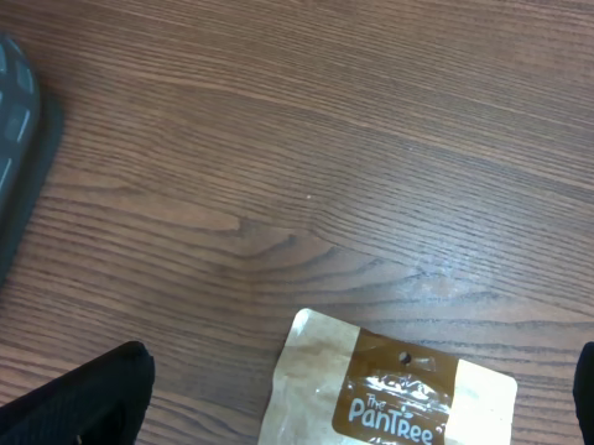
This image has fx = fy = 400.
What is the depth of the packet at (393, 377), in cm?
26.6
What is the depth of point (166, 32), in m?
0.297
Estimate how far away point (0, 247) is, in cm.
24.7
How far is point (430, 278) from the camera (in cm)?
28.0
